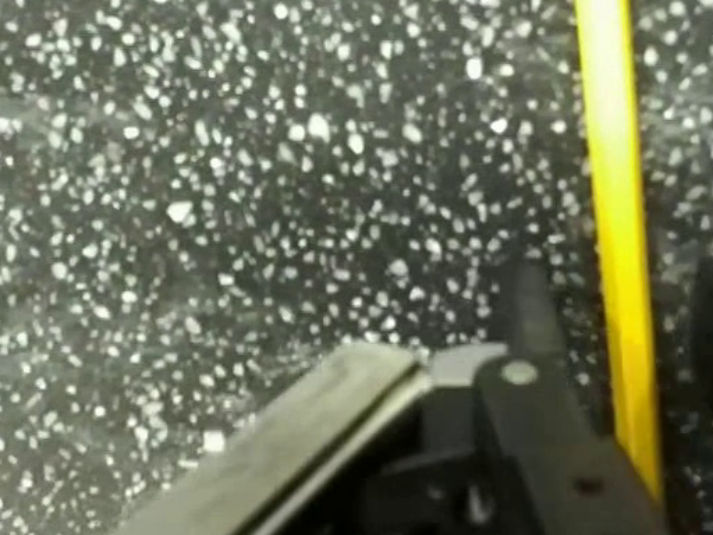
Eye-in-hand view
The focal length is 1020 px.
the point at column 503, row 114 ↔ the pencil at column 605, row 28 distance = 2.1 cm
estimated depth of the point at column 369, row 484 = 10.8 cm
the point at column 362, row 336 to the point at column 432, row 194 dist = 2.8 cm
